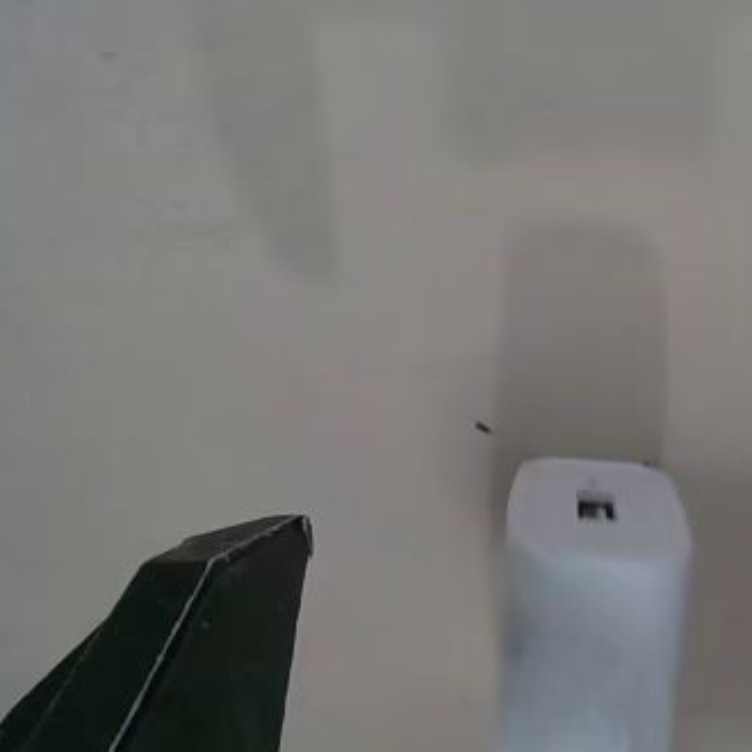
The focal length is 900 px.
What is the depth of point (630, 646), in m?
0.111
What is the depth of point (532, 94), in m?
0.124
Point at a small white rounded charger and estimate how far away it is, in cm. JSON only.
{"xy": [591, 671], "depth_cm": 11.2}
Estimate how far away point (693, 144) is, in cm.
12.5
